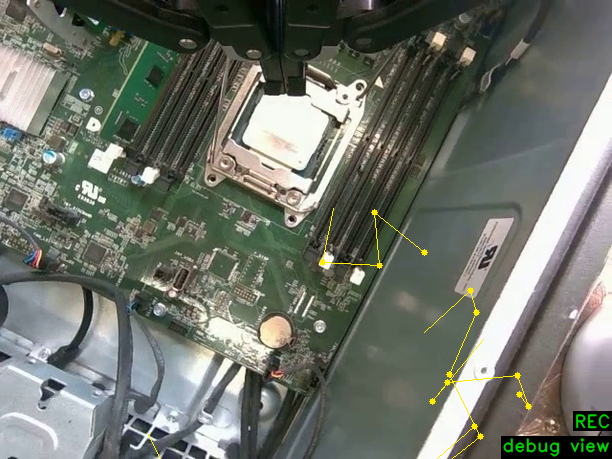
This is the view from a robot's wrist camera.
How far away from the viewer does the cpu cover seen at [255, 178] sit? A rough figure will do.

The depth of the cpu cover seen at [255, 178] is 0.23 meters.

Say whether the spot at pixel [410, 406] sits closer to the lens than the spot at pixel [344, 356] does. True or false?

True

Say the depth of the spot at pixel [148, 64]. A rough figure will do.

The scene depth at the spot at pixel [148, 64] is 0.21 meters.

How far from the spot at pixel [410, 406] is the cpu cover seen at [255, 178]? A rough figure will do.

Measured point to point, the cpu cover seen at [255, 178] and the spot at pixel [410, 406] are 0.15 meters apart.

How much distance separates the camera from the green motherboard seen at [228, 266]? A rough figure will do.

From where the picture was taken, the green motherboard seen at [228, 266] is about 0.24 meters away.

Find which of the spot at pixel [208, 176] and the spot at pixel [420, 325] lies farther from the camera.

As for the spot at pixel [208, 176] and the spot at pixel [420, 325], the farther away is the spot at pixel [208, 176].

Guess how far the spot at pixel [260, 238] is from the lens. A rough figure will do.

The estimated depth of the spot at pixel [260, 238] from the camera is 0.24 meters.

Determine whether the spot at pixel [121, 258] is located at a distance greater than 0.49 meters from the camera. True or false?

False

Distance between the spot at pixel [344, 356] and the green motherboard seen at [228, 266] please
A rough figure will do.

A straight line from the spot at pixel [344, 356] to the green motherboard seen at [228, 266] would be 0.09 meters long.

